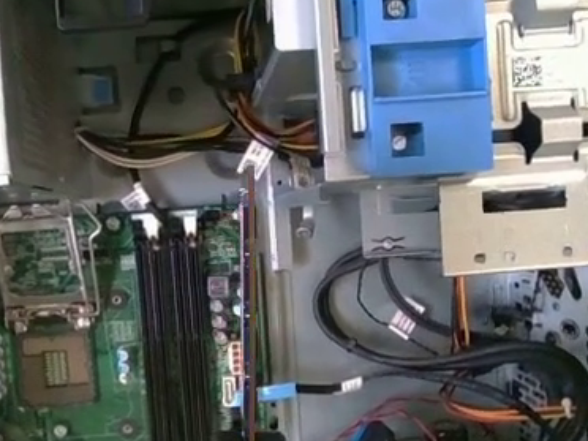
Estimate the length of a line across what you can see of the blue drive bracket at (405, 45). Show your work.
Physical size ~ 4.4 cm
Edge pixels: (344, 49), (486, 41)
Size in the image = sqrt((486 - 344)**2 + (49 - 41)**2) = 142 px
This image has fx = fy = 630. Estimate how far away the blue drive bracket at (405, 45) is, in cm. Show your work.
Depth = focal length * physical size / size in the image = 630 * 4.4 / 142 = 19.5 cm
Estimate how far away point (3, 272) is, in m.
0.34
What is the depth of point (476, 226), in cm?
21.0
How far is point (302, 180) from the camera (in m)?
0.32
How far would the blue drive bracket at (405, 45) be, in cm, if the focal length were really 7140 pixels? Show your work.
Depth = focal length * physical size / size in the image = 7140 * 4.4 / 142 = 221.2 cm
